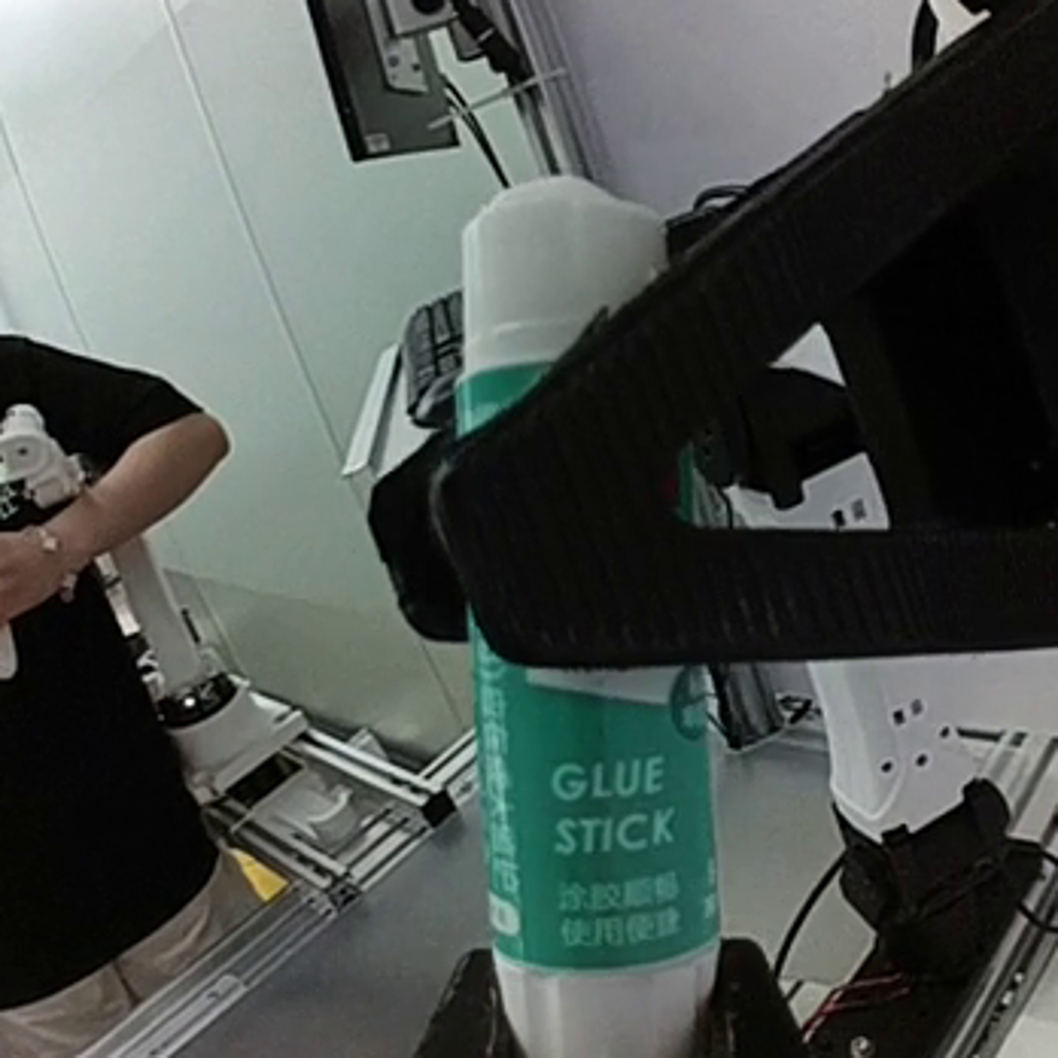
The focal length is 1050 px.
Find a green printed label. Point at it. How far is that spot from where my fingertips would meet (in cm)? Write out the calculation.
Where the fingertips would meet: pixel (616, 992), depth ≈ 9.3 cm
Green printed label: pixel (600, 852), depth ≈ 7.9 cm
Ahead = object depth - fingertip depth = 7.9 - 9.3 = -1.4 cm
Right of the fingertips ≈ -0.1 cm
Down from the fingertips ≈ -2.1 cm
Total distance = sqrt(ahead^2 + right^2 + down^2) = sqrt((-1.4)^2 + (-0.1)^2 + (-2.1)^2) = 2.5 cm
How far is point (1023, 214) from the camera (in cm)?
9.2
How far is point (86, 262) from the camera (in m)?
2.336
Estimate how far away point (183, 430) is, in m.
0.964
